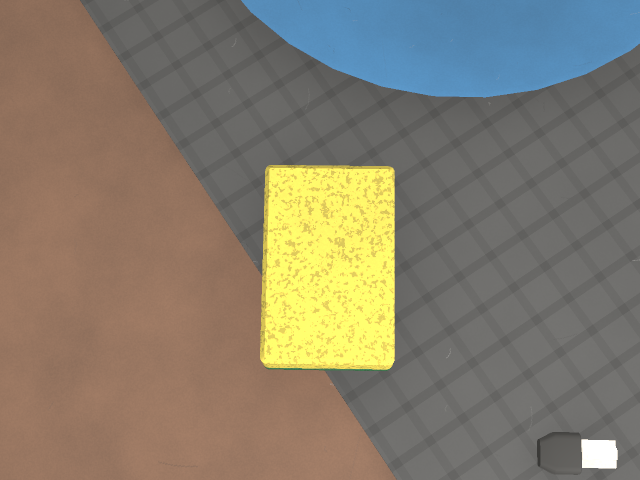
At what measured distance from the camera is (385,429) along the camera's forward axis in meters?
0.468

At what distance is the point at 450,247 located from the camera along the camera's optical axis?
48.6cm

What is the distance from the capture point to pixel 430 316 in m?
0.479

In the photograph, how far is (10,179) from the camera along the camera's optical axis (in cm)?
49.8

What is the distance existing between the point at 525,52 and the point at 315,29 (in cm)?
9.7

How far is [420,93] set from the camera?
481 mm

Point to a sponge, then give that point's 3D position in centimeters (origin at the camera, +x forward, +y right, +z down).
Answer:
(328,268), at (45.8, 0.4, 1.2)

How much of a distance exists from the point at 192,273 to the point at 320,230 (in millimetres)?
66

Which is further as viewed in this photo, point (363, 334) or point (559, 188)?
point (559, 188)

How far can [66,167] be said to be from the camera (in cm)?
49.9

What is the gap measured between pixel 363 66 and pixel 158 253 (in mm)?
126

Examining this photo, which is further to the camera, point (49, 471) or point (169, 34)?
point (169, 34)

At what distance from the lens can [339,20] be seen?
1.630 ft

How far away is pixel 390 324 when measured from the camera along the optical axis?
452mm

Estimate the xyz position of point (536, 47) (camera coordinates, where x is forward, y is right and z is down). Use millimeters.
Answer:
(491, 99, -88)

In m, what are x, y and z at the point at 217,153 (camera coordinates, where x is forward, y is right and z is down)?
(0.497, -0.047, -0.040)

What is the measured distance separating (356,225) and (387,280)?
27 millimetres
